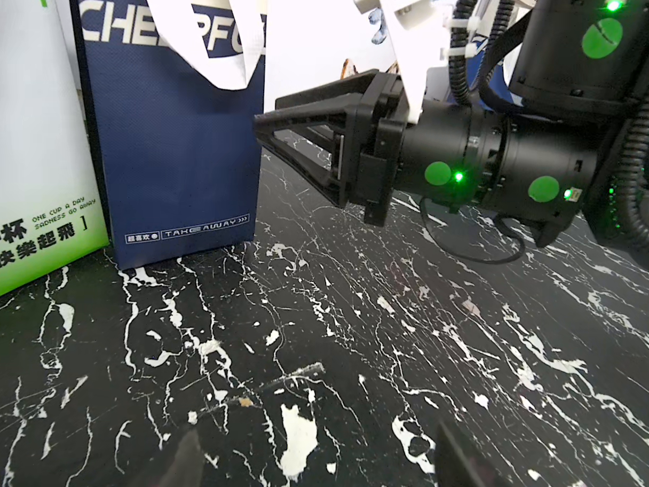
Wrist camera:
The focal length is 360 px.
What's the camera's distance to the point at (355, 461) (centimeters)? 22.2 cm
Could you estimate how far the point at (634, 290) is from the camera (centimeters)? 44.5 cm
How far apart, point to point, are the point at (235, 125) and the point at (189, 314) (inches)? 5.5 in
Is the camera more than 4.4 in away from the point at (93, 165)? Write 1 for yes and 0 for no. 1
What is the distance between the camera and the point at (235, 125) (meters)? 0.270 m
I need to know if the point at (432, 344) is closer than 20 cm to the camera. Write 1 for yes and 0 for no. 0
